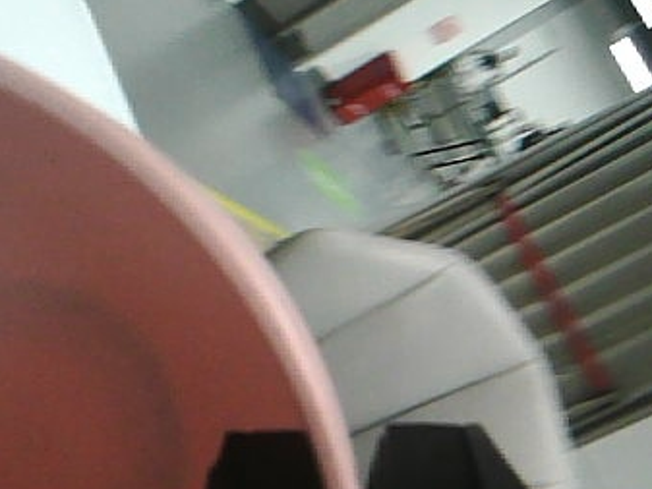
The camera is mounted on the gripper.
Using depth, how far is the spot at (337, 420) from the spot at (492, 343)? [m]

~1.094 m

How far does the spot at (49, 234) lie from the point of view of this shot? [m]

About 0.136 m from the camera.

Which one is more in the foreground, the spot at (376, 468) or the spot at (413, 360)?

The spot at (376, 468), I think.

